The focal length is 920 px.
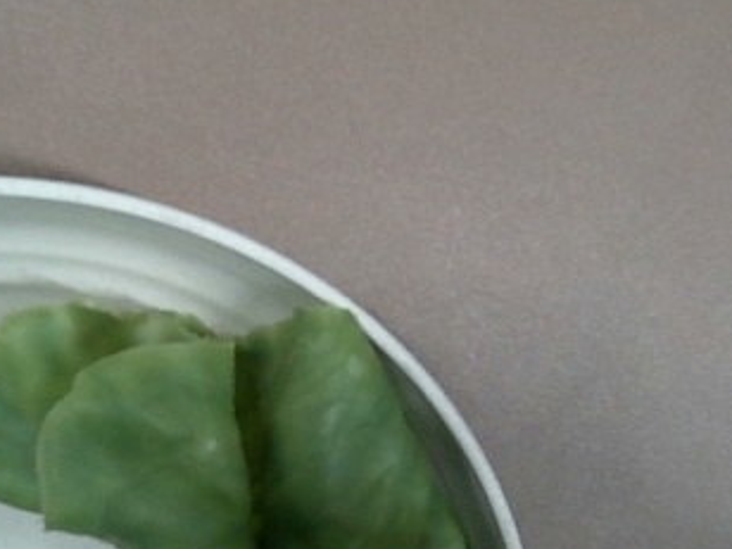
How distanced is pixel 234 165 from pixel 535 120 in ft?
0.203

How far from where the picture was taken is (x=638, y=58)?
0.193 m

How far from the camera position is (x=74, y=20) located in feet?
0.536

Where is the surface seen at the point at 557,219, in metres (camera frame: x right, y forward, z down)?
(0.039, 0.193, -0.011)

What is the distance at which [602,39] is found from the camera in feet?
0.626

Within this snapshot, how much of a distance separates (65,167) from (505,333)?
0.305 ft

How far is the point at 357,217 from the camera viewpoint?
0.181 meters

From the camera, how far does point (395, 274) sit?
0.185 metres

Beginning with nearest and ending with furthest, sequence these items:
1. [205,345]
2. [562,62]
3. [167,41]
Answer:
1. [205,345]
2. [167,41]
3. [562,62]

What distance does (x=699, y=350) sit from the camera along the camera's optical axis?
20.5 cm

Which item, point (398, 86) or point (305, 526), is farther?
point (398, 86)

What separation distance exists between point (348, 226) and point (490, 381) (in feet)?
0.146

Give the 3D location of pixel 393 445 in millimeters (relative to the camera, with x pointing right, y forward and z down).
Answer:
(4, 155, 29)

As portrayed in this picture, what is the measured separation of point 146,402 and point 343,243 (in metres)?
0.057

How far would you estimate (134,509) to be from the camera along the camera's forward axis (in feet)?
0.452

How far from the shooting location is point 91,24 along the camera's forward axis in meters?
0.164

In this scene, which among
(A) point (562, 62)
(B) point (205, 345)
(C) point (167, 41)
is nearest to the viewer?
(B) point (205, 345)

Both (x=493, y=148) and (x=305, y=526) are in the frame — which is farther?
(x=493, y=148)

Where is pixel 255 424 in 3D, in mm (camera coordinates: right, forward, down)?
(-18, 148, 24)

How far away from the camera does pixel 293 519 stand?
0.148 meters

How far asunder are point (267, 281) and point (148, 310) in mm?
22

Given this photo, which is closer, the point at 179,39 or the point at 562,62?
the point at 179,39

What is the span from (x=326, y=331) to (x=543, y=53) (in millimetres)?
78
